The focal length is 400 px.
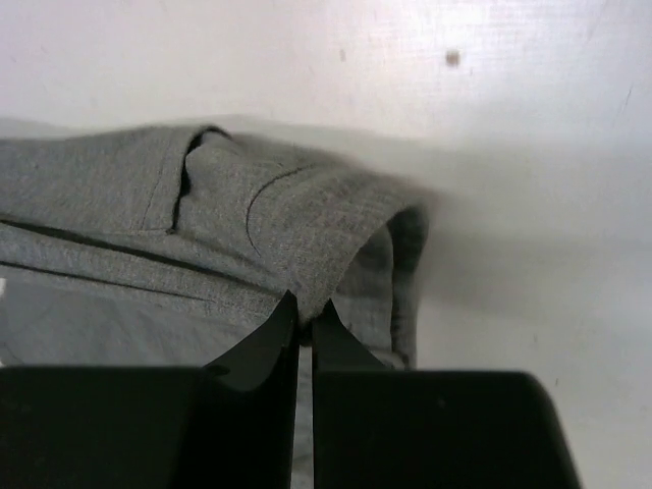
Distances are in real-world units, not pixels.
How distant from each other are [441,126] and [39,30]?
29.8cm

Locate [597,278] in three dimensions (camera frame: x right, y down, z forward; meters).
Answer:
(0.135, 0.014, 0.197)

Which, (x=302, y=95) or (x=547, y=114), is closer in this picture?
(x=547, y=114)

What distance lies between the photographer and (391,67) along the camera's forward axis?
20.4 centimetres

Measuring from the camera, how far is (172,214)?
8.82 inches

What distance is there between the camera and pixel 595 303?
0.658 ft

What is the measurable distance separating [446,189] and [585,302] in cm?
9.1

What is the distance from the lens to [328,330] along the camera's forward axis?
10.0 centimetres

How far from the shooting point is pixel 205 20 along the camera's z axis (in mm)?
236

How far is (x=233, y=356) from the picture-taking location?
8.4cm

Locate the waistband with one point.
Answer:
(307,234)

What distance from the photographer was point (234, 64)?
23.7 centimetres

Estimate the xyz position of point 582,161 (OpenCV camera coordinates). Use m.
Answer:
(0.120, -0.042, 0.185)

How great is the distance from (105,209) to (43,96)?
0.141 metres

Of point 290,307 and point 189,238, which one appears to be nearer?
point 290,307

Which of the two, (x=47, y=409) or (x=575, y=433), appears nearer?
(x=47, y=409)

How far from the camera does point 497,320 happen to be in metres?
0.223

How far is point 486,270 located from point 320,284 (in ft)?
0.397
